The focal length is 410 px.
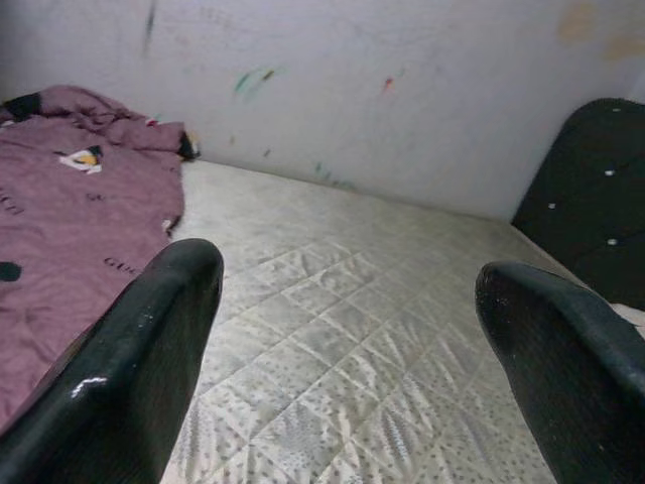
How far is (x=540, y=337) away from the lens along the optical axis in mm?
76

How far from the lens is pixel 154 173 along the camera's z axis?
105.7 cm

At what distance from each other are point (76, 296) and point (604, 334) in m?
0.711

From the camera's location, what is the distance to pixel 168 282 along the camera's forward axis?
0.247ft

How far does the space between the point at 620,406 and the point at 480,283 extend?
0.048m

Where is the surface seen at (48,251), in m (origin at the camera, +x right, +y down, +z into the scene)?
(-0.482, 0.020, 0.706)

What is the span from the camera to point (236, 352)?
0.662 meters

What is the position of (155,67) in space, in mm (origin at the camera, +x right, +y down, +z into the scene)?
(-506, -519, 1212)

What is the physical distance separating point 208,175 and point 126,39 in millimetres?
442

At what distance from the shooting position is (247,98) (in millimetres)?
1309

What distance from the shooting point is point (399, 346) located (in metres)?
0.794

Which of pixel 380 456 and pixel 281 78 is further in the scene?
pixel 281 78

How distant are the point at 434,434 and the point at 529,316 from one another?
2.068ft

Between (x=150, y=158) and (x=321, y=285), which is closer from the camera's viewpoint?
(x=321, y=285)

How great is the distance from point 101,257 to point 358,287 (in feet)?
1.734

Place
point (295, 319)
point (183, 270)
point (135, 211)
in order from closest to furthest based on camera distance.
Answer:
point (183, 270) → point (295, 319) → point (135, 211)

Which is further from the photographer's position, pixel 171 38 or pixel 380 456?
pixel 171 38

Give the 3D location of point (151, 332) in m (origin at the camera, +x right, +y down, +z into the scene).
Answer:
(-0.027, 0.015, 0.064)

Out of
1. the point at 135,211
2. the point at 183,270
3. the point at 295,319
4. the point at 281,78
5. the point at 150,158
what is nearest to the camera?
the point at 183,270

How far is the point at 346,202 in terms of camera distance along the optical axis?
4.562 ft

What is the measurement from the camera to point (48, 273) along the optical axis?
2.157 feet

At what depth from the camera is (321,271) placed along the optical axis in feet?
3.128

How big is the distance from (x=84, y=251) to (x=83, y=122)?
58.1cm
